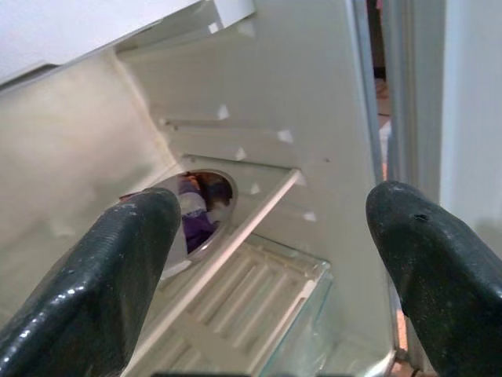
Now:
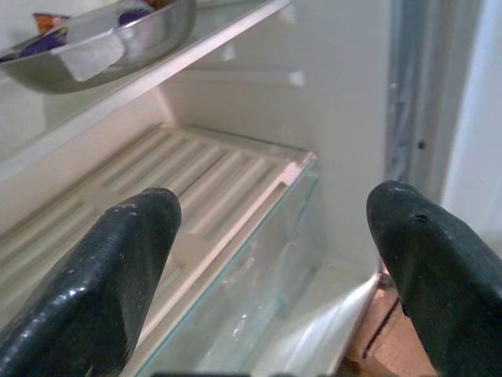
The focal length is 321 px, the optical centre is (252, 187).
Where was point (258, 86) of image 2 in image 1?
[280, 214]
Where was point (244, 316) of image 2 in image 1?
out of view
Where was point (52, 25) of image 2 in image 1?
hidden
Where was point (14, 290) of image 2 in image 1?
out of view
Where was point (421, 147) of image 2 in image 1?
hidden
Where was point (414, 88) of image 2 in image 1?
hidden
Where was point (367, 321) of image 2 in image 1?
out of view
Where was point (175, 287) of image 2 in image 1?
out of view
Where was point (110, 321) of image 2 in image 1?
on the gripper
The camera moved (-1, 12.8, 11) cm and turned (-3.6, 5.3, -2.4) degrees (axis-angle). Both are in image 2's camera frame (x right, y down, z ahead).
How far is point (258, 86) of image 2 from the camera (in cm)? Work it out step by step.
Match in image 1: (280, 214)
Lens distortion: small
Without the rotation = (280, 214) rotated by (3.6, -5.3, 2.4) degrees = (249, 194)
Shift in y = 194 - 86 = 108 px
Pixels from centre = 194 - 187 = 7 px
Depth = (focal length * move down - pixels from centre * move ahead) / shift = (321 * 12.8 - 7 * 11) / 108 = (4108.8 - 77) / 108 = 4031.8 / 108 = 37.3 cm
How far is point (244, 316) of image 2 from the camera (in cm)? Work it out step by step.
Match in image 1: out of view, so can't triangulate
Depth: about 37.3 cm
